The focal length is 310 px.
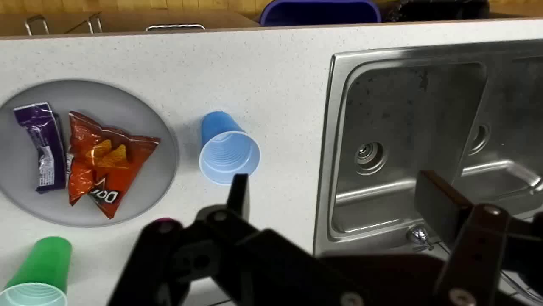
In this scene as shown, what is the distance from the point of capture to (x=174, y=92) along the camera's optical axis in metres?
0.50

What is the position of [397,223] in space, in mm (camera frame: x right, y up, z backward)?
(335, -201, -843)

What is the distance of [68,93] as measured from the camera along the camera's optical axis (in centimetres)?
44.8

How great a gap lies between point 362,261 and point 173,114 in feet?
1.55

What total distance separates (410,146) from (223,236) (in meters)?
0.89

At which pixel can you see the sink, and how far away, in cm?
[331,161], 66.2 cm

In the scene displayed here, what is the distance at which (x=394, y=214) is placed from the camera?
2.821 feet

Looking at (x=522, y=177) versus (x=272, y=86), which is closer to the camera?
(x=272, y=86)

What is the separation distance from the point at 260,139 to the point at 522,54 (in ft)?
2.05

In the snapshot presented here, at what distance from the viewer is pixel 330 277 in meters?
0.08

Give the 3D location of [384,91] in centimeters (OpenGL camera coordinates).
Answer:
(27.6, 14.5, -77.3)

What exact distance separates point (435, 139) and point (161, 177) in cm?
72.4

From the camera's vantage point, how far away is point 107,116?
0.48 meters

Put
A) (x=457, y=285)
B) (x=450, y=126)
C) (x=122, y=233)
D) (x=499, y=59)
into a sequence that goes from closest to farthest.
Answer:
(x=457, y=285), (x=122, y=233), (x=499, y=59), (x=450, y=126)

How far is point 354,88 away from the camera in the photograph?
74.5cm

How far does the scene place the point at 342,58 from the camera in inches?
22.00

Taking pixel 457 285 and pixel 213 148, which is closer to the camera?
pixel 457 285

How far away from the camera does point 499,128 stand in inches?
36.33
